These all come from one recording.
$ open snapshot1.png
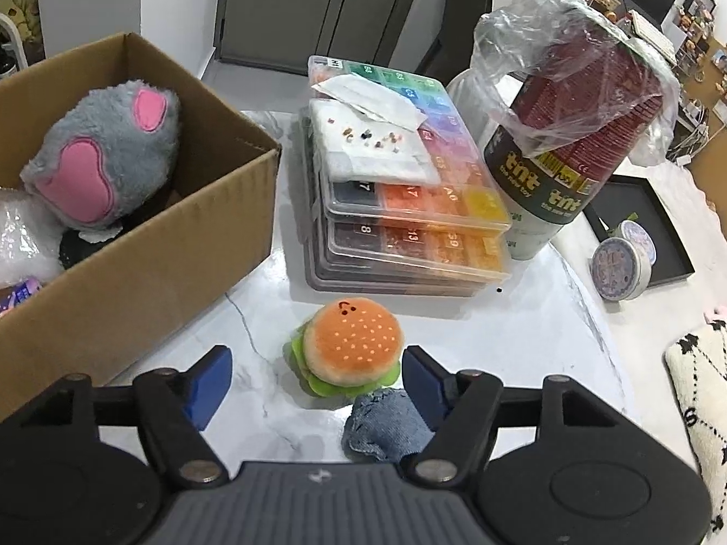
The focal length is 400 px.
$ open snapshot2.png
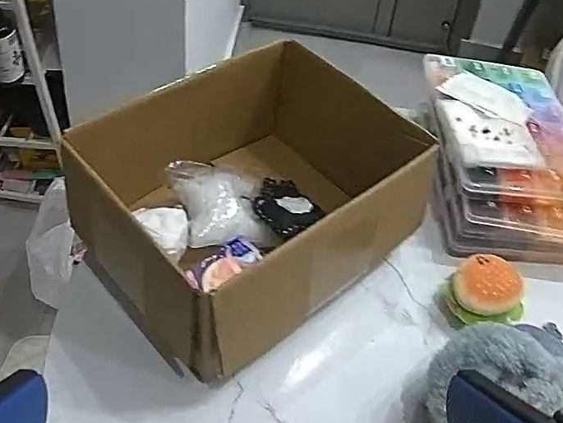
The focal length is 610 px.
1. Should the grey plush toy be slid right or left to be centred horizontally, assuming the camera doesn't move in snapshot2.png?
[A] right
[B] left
[B] left
